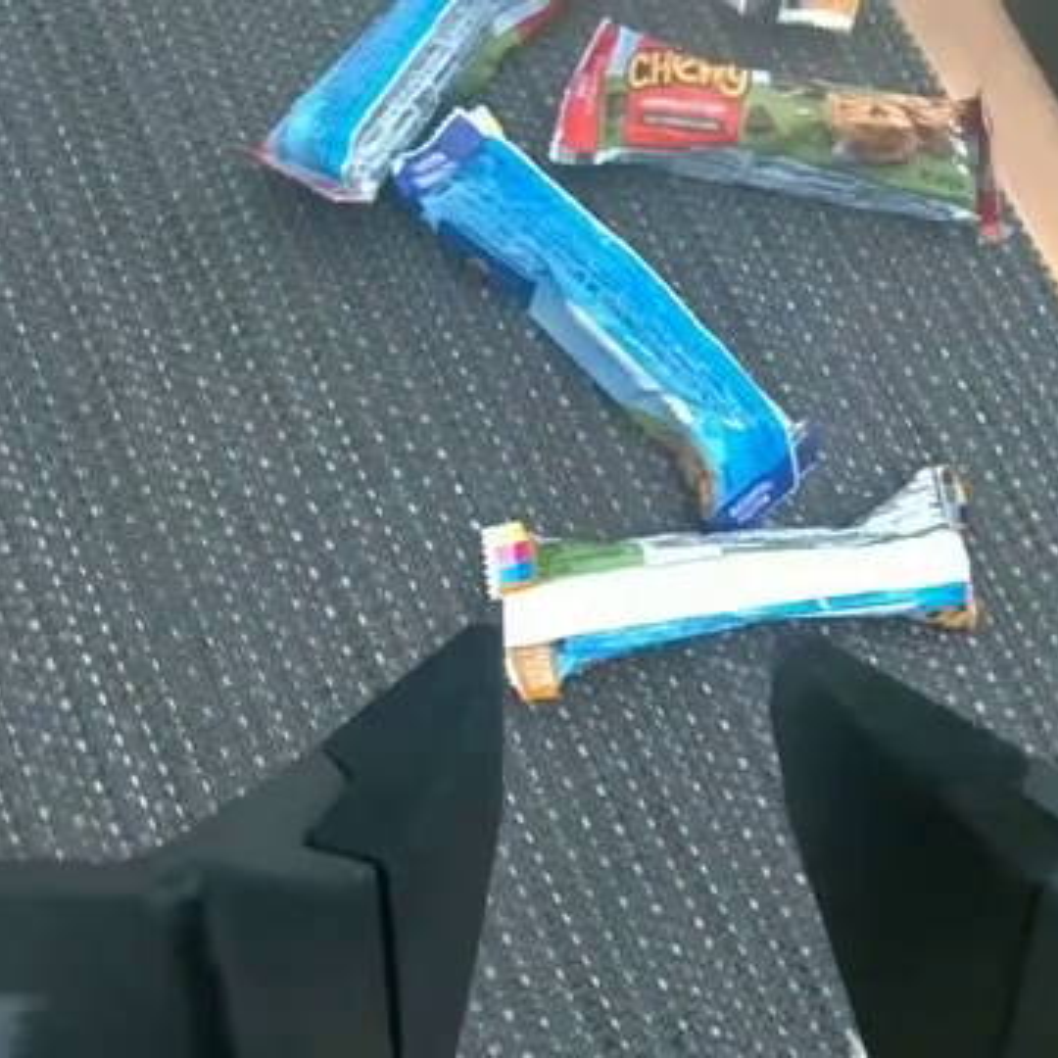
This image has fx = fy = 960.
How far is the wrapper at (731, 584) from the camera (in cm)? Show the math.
Actual size ≈ 12.1 cm
Edge pixels: (502, 615), (969, 553)
Size in the image = √((969 − 502)² + (615 − 553)²) = 471 px
Depth = focal length × actual size / size in the image = 960 × 12.1 / 471 = 24.7 cm
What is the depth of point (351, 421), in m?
0.250
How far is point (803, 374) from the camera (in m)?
0.270
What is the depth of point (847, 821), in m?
0.086
